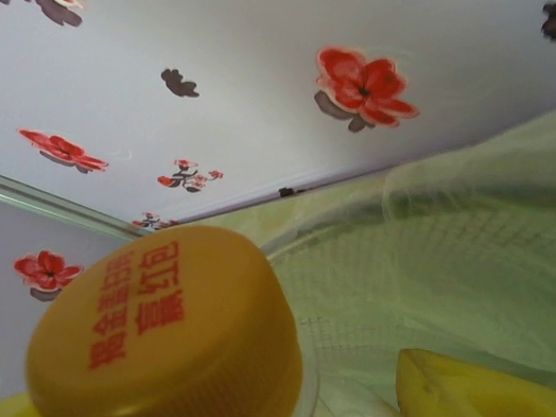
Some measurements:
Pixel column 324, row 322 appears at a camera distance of 14.8 centimetres.
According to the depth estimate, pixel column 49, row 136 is 53.3 centimetres from the camera.
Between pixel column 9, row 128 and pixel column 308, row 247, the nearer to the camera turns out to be pixel column 308, row 247.
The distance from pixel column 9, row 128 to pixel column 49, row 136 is 5.3 centimetres.
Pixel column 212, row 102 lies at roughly 42.1 centimetres from the camera.
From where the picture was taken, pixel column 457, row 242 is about 9.9 centimetres away.
